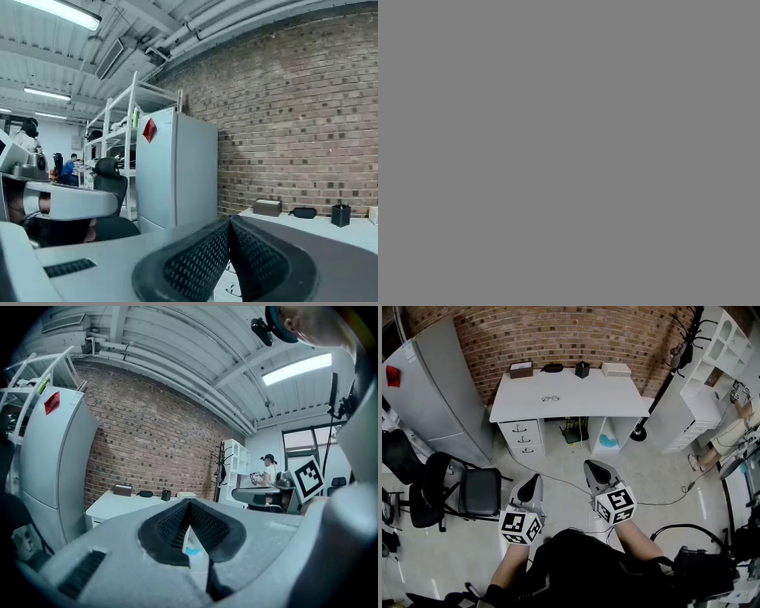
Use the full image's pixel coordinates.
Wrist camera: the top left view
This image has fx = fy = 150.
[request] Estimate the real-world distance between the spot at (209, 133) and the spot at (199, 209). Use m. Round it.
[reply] 0.6 meters
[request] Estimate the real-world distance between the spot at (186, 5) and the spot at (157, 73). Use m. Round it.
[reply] 1.2 meters
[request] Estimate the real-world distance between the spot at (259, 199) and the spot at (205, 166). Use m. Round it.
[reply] 0.5 meters
